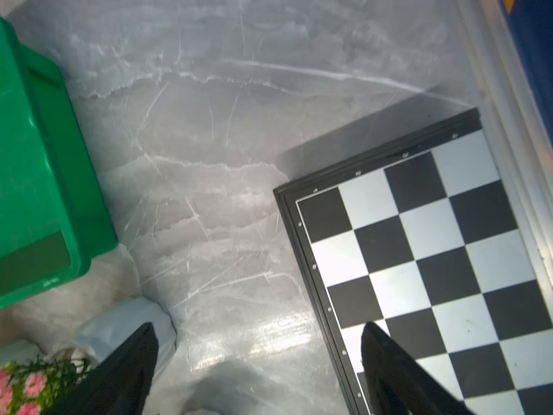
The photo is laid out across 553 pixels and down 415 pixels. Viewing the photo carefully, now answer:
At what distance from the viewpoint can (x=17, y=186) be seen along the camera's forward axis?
0.271 metres

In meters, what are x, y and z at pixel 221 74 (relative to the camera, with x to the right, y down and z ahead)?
(-0.058, -0.128, 0.233)

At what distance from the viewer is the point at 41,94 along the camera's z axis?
21.4cm

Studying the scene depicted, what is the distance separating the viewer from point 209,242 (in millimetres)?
249

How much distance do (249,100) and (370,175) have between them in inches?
5.30

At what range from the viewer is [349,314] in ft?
0.653

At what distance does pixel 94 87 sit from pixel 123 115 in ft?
0.161

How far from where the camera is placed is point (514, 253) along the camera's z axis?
0.182 m

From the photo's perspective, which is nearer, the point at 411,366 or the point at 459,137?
the point at 411,366

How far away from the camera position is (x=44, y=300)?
281mm

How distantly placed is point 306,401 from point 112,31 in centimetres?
43.1

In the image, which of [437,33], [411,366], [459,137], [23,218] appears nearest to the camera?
[411,366]

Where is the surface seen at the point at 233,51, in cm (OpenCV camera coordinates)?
(-4.5, -14.8, 23.0)

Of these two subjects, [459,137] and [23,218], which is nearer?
[459,137]

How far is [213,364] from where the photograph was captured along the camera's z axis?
0.850ft

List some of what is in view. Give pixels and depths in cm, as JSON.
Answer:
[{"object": "black-and-grey checkered board", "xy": [437, 251], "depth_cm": 18.8}, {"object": "pot", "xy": [127, 323], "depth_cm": 21.7}]

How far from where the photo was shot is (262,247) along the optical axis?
242mm

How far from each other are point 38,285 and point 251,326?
0.208m
